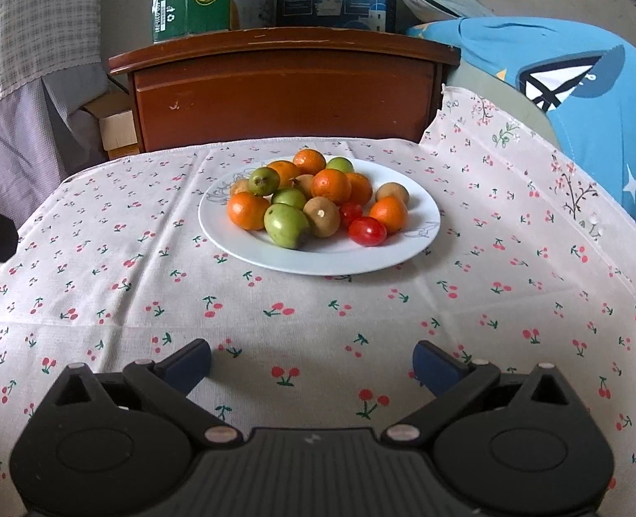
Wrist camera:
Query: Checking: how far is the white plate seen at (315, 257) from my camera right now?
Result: The white plate seen at (315, 257) is at a depth of 20.2 cm.
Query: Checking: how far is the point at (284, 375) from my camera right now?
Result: The point at (284, 375) is at a depth of 14.3 cm.
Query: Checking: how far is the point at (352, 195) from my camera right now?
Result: The point at (352, 195) is at a depth of 25.5 cm.
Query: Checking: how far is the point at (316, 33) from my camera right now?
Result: The point at (316, 33) is at a depth of 31.7 cm.
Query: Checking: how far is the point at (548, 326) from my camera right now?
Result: The point at (548, 326) is at a depth of 16.3 cm.
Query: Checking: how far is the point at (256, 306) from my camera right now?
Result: The point at (256, 306) is at a depth of 18.1 cm.
